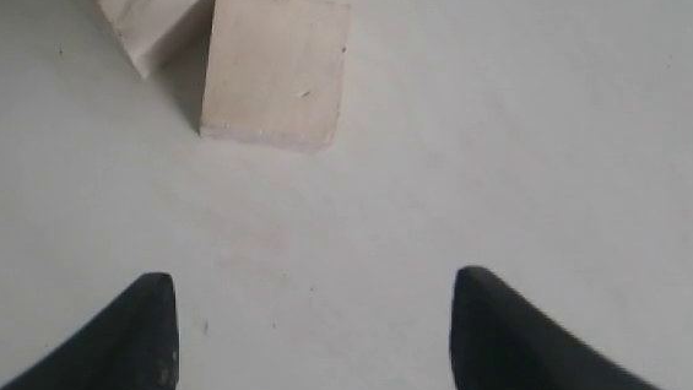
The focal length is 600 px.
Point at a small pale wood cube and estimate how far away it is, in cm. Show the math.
Pixel: (277, 44)
Edge pixels: (210, 60), (341, 79)
Span in the image = √((341 - 210)² + (79 - 60)²) = 132 px
Actual span ≈ 3.7 cm
Depth = focal length · actual span / span in the image = 600 · 3.7 / 132 = 16.8 cm
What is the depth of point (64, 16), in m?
0.20
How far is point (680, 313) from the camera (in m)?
0.22
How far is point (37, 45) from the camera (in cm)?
19.8
